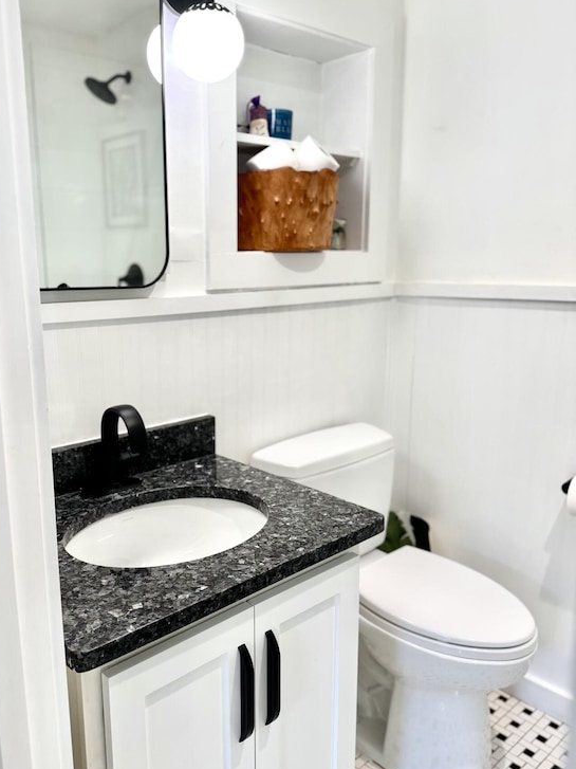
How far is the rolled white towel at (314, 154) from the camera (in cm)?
150.9
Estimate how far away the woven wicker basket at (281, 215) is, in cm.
152.4
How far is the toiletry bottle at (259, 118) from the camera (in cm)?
152.5
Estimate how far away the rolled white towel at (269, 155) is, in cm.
147.9
